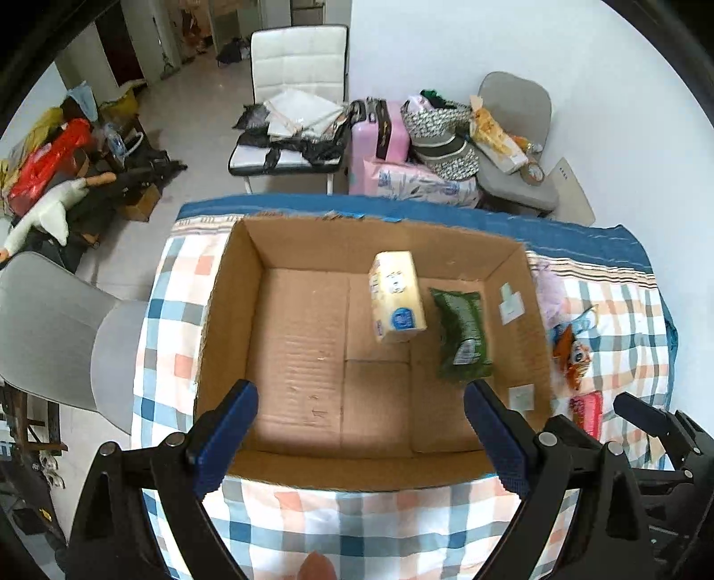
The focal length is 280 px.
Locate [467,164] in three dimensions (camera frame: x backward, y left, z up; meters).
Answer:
(-0.895, -0.413, 0.535)

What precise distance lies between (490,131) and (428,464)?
1.123 meters

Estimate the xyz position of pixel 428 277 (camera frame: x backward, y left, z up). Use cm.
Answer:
(-36.4, -9.3, 3.6)

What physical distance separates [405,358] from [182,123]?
2527 millimetres

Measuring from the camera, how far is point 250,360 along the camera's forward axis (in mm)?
305

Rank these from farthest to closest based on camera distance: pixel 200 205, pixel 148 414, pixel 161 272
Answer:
pixel 200 205 → pixel 161 272 → pixel 148 414

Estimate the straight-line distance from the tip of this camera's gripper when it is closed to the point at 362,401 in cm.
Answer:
18.8

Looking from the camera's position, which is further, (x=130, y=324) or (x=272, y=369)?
(x=130, y=324)

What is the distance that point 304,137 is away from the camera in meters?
0.823

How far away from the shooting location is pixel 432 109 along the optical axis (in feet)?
2.672

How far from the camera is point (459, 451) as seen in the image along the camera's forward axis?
28.1cm

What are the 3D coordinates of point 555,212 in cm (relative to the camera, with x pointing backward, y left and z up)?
(-92.6, -85.4, 40.2)

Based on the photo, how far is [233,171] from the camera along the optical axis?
83.0 centimetres

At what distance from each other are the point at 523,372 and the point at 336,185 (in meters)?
1.109

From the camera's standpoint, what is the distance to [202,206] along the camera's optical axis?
39.4 cm

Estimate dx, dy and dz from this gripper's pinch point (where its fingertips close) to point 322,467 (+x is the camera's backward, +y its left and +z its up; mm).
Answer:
(-96, 36, -122)

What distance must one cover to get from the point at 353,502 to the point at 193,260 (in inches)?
15.13

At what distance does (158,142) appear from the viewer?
1.463 metres

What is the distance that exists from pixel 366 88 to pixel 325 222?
1.047 m

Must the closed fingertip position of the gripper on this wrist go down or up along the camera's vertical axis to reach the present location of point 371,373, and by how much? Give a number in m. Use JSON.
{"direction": "down", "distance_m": 0.047}

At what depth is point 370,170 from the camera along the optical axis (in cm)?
92.7

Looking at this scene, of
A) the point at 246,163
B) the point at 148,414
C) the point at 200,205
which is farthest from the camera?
the point at 246,163

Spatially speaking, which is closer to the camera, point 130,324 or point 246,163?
point 130,324

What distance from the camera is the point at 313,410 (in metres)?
0.292

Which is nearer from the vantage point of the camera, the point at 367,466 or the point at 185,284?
the point at 367,466

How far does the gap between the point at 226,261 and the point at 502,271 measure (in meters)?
0.328

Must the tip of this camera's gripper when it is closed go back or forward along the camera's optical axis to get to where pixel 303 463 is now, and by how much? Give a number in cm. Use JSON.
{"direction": "forward", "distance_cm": 10.6}
